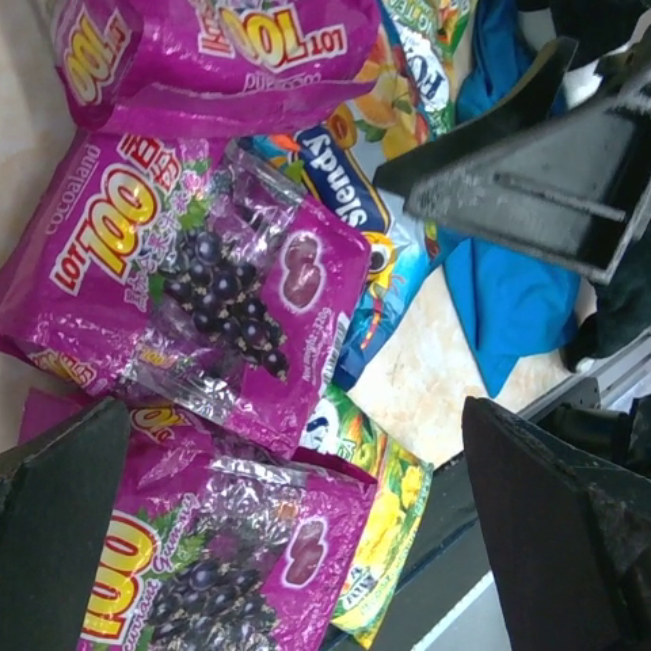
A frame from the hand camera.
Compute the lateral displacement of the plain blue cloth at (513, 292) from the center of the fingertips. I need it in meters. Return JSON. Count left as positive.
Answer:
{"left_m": -0.194}
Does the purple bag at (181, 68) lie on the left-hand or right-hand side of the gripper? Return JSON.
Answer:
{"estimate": "left"}
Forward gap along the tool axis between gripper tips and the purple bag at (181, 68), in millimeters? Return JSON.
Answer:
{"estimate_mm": 113}
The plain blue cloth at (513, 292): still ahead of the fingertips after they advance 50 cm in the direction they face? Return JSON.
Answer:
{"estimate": false}
